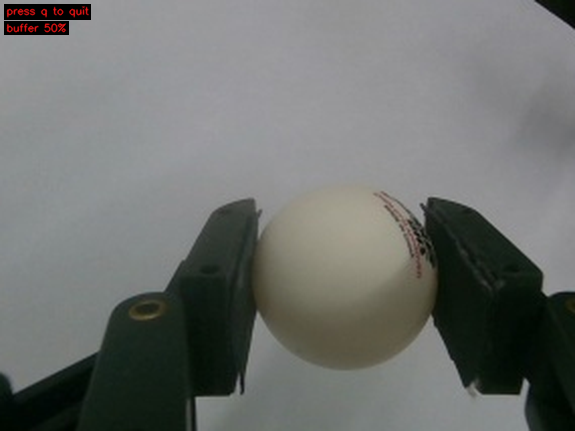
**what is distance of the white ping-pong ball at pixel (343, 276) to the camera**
The distance between the lens and the white ping-pong ball at pixel (343, 276) is 7 centimeters.

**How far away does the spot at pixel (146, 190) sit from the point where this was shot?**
Measured from the camera, the spot at pixel (146, 190) is 20 centimeters away.

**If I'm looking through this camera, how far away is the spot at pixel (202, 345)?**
The spot at pixel (202, 345) is at a depth of 8 centimeters.

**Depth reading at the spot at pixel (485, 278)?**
In this image, the depth of the spot at pixel (485, 278) is roughly 6 centimeters.

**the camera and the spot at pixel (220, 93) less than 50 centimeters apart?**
yes

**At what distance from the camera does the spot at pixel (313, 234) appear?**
Along the camera's viewing axis, the spot at pixel (313, 234) is 7 centimeters out.

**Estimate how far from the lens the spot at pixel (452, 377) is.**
The spot at pixel (452, 377) sits 19 centimeters from the camera.

